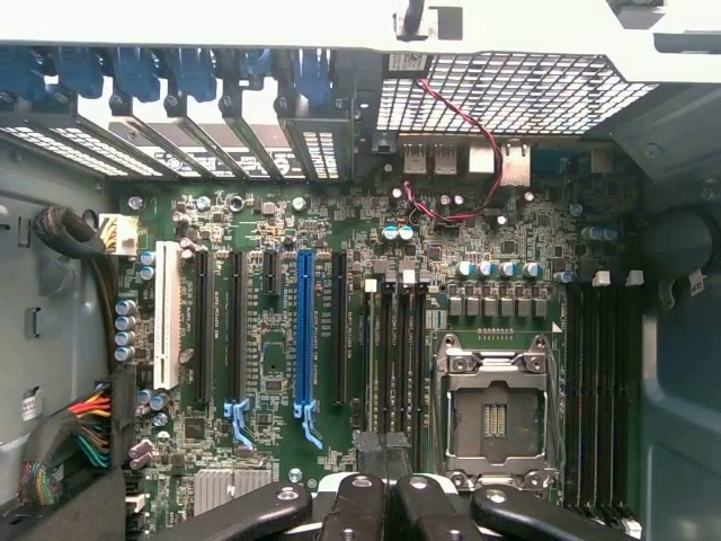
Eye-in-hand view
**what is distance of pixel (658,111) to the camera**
19.5 centimeters

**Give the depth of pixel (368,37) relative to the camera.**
12.4 centimeters

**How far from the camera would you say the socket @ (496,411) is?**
27.2 centimeters

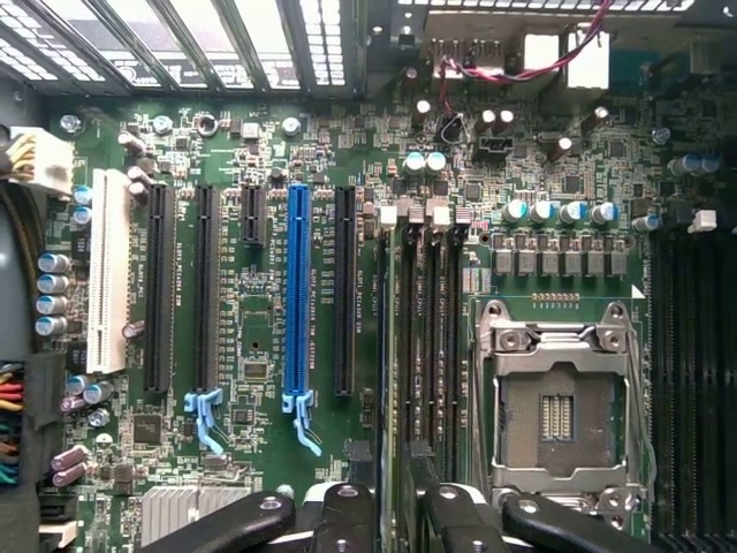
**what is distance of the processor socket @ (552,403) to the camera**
20.5 centimeters

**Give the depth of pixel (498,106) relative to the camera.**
20.9 centimeters

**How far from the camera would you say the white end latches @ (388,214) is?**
18.8 centimeters

